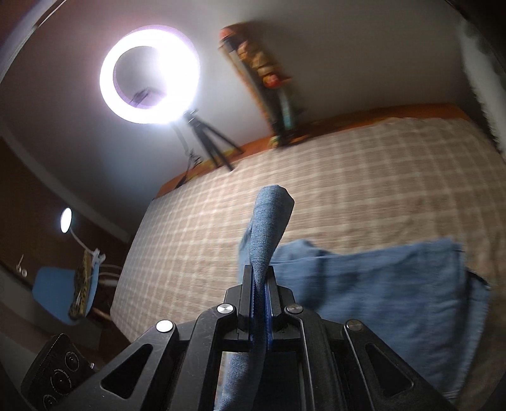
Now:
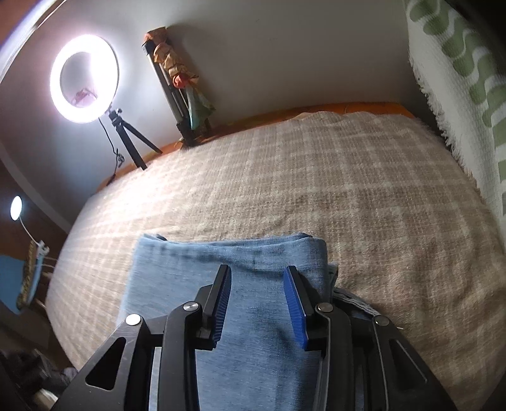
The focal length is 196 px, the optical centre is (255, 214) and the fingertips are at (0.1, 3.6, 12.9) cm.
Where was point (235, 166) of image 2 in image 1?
[351, 168]
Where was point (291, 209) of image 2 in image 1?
[415, 210]
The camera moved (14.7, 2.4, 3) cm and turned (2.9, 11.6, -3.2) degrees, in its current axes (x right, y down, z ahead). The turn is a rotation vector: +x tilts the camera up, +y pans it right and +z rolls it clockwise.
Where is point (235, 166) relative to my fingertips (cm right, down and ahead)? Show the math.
Same point in image 1: (351, 168)
Lens distortion: too large to triangulate
Depth by eye: about 32.9 cm
Right of the camera: about -3.4 cm
Down from the camera: about -8.4 cm
From the fingertips = (right, down, depth) - fingertips = (-3.4, -8.4, 32.9) - (0.1, 3.6, 12.9) = (-3.5, -12.0, 20.0) cm
Is that point where the fingertips would close? no
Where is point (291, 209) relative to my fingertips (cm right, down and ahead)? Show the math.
Same point in image 1: (415, 210)
Lens distortion: too large to triangulate
Depth by eye: about 23.4 cm
Right of the camera = (x - centre x) * depth / focal length = (291 - 255) * 23.4 / 196 = 4.3 cm
Down from the camera = (y - centre y) * depth / focal length = (209 - 214) * 23.4 / 196 = -0.6 cm
From the fingertips = (right, down, depth) - fingertips = (4.3, -0.6, 23.4) - (0.1, 3.6, 12.9) = (4.2, -4.2, 10.5) cm
Is that point where the fingertips would close? no
